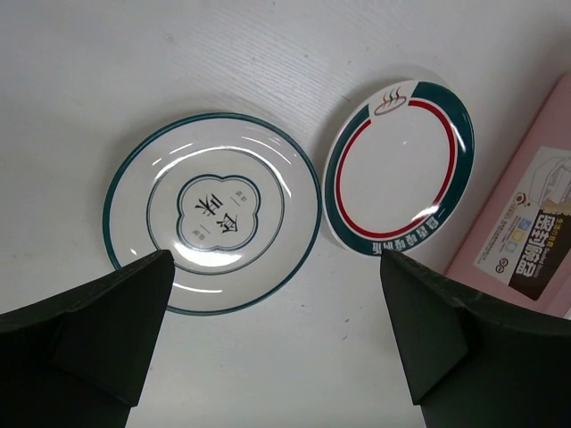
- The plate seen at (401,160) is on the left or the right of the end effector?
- right
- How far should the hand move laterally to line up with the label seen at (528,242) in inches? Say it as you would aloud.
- right by ten inches
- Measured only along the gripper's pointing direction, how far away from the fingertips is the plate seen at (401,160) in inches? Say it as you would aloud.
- seven inches
